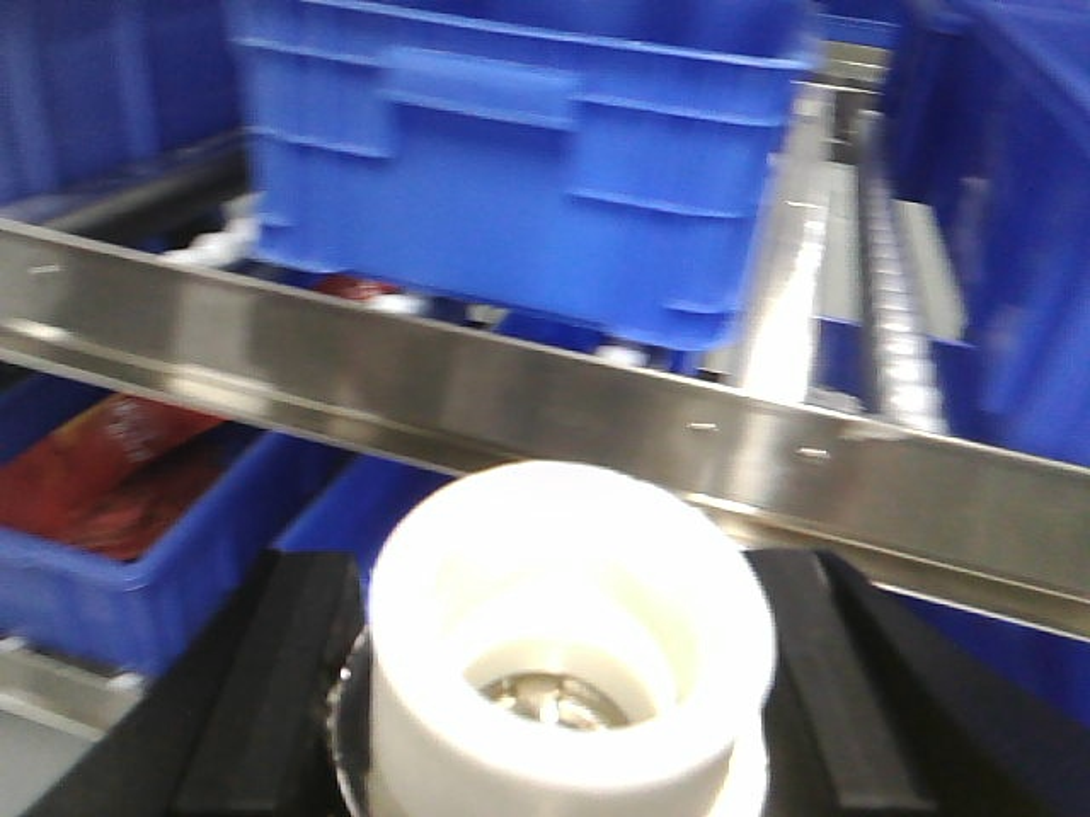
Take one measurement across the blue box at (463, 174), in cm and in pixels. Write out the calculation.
True size ≈ 29.7 cm
Edges: (256, 174), (767, 174)
Apparent size = 767 − 256 = 511 px
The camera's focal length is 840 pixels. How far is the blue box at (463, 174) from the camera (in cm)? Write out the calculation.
Depth = focal length × true size / apparent size = 840 × 29.7 / 511 = 48.8 cm
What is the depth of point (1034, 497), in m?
0.416
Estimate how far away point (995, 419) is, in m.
0.433
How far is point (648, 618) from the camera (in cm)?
10.3
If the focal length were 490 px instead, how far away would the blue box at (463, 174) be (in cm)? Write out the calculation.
Depth = focal length × true size / apparent size = 490 × 29.7 / 511 = 28.5 cm
